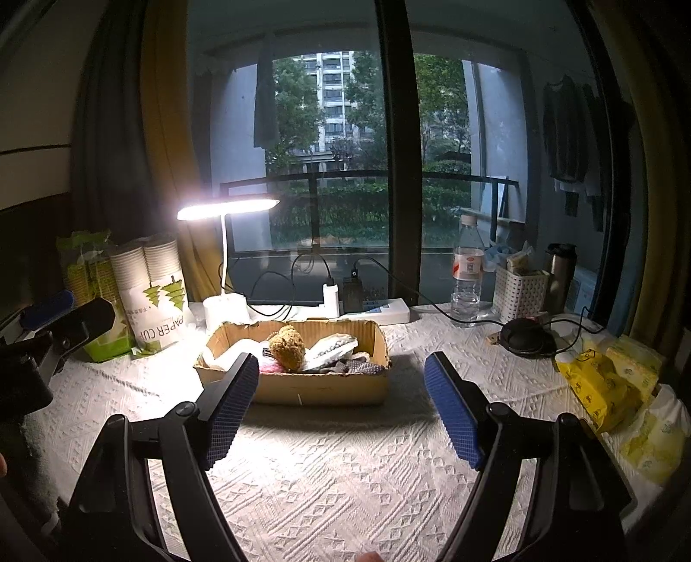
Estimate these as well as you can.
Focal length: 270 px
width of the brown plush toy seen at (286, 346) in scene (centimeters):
6
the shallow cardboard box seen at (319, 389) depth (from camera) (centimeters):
31
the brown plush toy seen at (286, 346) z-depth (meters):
0.33
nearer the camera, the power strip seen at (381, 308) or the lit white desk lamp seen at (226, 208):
lit white desk lamp
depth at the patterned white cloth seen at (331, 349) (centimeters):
36
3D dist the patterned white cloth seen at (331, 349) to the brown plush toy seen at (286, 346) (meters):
0.06
